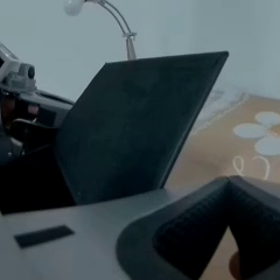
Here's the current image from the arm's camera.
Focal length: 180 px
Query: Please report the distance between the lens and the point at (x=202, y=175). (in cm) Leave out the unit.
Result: 24.8
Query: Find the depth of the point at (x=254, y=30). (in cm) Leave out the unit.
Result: 34.0
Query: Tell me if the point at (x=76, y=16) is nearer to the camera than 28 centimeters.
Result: No
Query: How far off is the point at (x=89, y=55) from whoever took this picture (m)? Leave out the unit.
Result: 0.750
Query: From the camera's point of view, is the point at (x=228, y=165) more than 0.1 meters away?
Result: Yes
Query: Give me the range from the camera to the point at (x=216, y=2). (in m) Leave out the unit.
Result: 0.401
